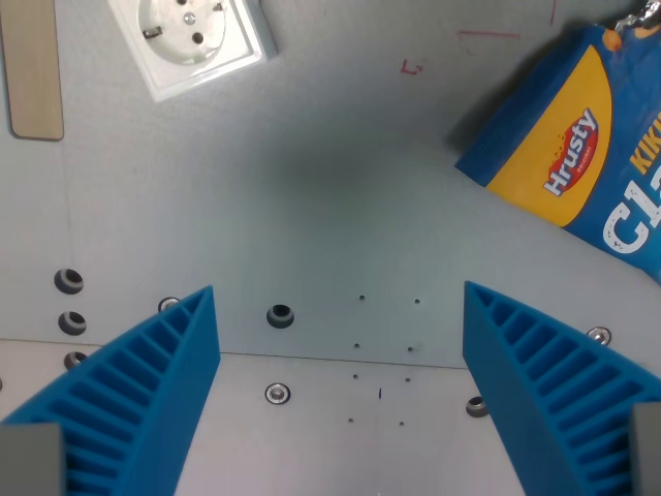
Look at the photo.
How far is the beige wooden strip from me, looking through this camera in cm? Roughly is fine. Answer in a sentence. Don't guess: give "not visible" if it isn't shown.
Answer: Its depth is about 29 centimetres.
please estimate depth for the white wall socket
Measure in cm. Roughly is fine. Tell me briefly. Don't guess: give "not visible" if it isn't shown.
Answer: Close to 27 centimetres.
What's the length of the vector from pixel (218,265) to pixel (24,280) in cm? Roughly is fine. Tell me briefly.
Answer: Looks like 10 centimetres.
Give the depth of pixel (76,64) relative to the camera. Measure in cm. Roughly is fine. Tell me briefly.
Answer: Roughly 29 centimetres from the viewpoint.
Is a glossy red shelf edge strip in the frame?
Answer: No
